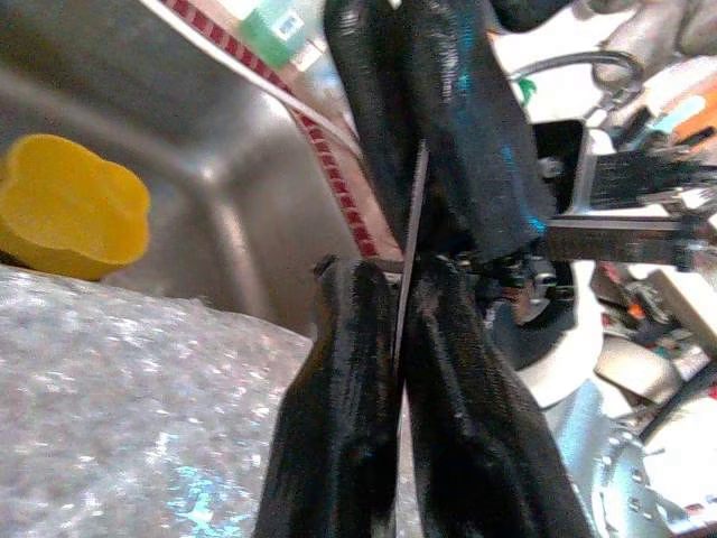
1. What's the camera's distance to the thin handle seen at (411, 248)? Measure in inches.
3.6 in
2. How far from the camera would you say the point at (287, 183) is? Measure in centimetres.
52.1 cm
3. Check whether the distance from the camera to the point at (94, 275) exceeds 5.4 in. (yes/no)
yes
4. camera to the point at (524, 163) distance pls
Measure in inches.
3.7 in
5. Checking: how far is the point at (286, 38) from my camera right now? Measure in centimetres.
49.0 cm
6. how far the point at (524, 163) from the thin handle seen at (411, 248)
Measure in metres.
0.030 m
